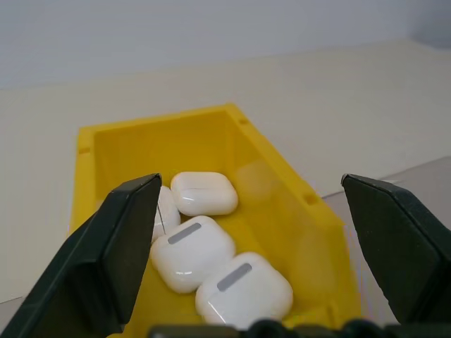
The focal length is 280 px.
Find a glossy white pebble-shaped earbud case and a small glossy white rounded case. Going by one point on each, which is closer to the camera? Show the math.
Glossy white pebble-shaped earbud case: pixel (201, 193), depth ≈ 20.7 cm
Small glossy white rounded case: pixel (196, 248), depth ≈ 17.1 cm
Comparison: 17.1 < 20.7
Closer: small glossy white rounded case
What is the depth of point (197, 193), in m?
0.206
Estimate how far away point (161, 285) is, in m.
0.174
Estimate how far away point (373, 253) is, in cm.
8.2
